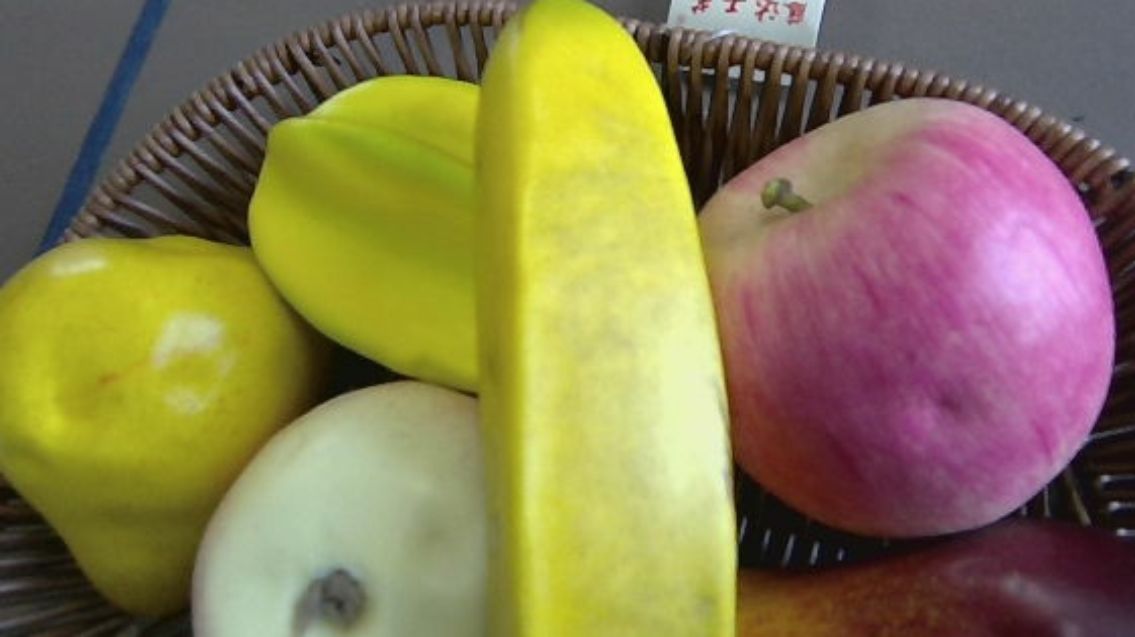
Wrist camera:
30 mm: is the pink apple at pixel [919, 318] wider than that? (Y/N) Y
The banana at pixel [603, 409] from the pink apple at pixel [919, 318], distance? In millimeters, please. About 52 mm
